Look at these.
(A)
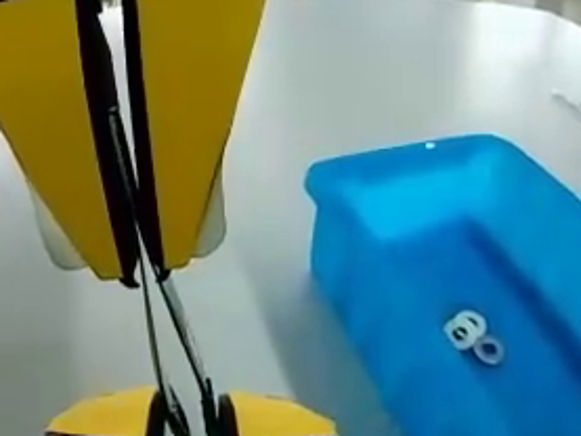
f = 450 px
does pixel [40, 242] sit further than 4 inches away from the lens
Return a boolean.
true

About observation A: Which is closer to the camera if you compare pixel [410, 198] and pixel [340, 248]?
pixel [340, 248]

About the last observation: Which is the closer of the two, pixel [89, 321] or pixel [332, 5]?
pixel [89, 321]

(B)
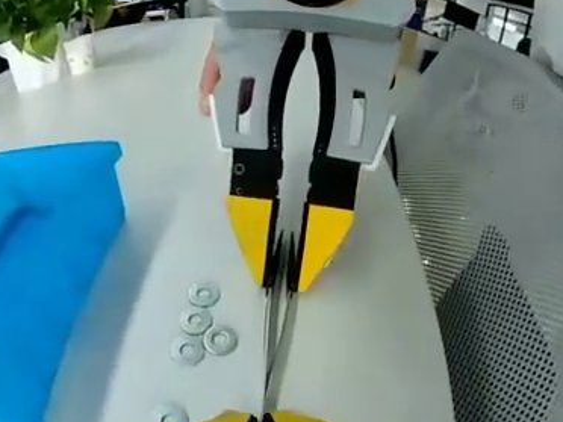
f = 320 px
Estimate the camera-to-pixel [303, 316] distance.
5.9 inches

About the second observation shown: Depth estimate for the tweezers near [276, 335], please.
5.6 inches

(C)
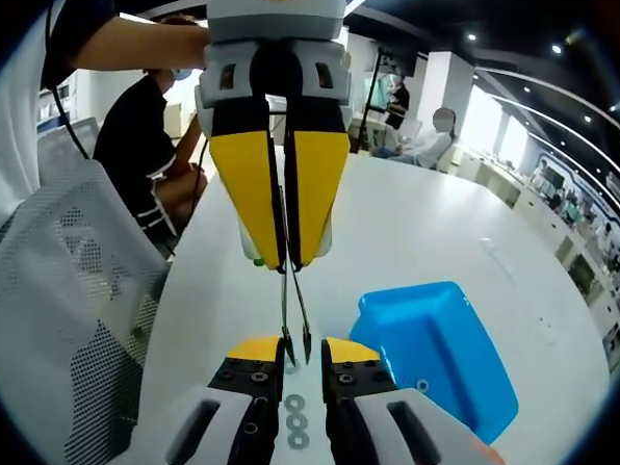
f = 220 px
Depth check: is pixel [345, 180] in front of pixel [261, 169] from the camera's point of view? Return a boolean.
false

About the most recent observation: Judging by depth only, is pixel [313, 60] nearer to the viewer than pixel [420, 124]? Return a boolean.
true

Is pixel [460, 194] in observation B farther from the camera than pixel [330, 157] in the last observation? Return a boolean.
true

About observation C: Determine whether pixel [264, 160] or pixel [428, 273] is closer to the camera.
pixel [264, 160]

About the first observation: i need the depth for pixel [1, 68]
2.0 inches

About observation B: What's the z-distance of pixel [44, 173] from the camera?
6.9 inches

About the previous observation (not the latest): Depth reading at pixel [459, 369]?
5.9 inches

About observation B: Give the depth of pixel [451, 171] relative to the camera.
9.7 inches

